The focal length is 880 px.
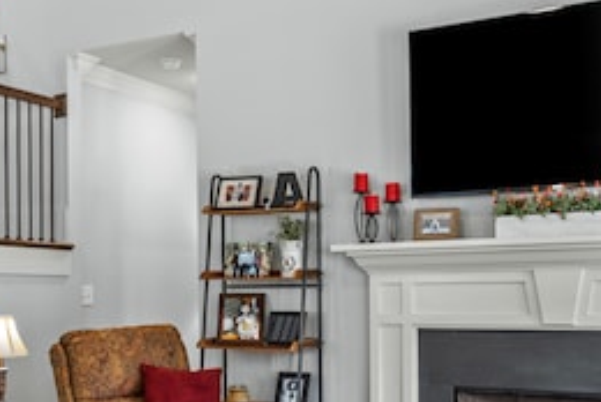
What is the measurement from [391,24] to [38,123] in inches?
95.8

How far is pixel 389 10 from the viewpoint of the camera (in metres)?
4.59

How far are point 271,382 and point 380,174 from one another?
4.20ft

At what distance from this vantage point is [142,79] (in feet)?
20.4

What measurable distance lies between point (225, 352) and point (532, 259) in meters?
1.83

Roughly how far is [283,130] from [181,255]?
1.97 metres

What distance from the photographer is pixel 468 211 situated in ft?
14.1

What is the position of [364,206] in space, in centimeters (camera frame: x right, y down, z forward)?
(32, 4, 440)

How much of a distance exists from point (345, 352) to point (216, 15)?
204cm

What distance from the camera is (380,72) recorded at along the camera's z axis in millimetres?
4574

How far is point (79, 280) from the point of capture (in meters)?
5.45

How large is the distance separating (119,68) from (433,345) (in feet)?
9.61

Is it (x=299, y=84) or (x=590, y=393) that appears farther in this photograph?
(x=299, y=84)

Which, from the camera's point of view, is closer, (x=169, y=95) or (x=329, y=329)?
(x=329, y=329)

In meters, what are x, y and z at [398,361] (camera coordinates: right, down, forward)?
(0.49, 0.80, 4.30)

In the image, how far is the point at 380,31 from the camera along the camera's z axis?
4604 mm

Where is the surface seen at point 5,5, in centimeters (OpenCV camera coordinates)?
(-190, -124, 589)

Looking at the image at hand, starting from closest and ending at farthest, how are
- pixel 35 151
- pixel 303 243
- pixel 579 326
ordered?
1. pixel 579 326
2. pixel 303 243
3. pixel 35 151

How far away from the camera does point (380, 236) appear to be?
446 cm

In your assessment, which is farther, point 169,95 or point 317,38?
point 169,95

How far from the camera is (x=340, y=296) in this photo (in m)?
4.56

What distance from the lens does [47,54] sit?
5.71 metres

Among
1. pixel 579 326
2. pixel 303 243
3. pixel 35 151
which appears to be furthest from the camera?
pixel 35 151
